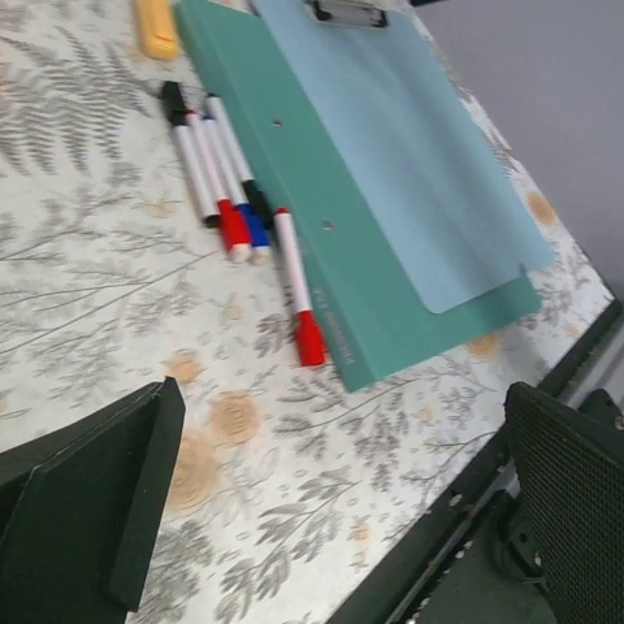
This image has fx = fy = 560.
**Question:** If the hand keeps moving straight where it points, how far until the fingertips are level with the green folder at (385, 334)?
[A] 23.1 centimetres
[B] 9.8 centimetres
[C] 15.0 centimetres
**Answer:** [C] 15.0 centimetres

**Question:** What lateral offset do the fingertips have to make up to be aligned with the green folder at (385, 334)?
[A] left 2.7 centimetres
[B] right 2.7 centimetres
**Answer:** [B] right 2.7 centimetres

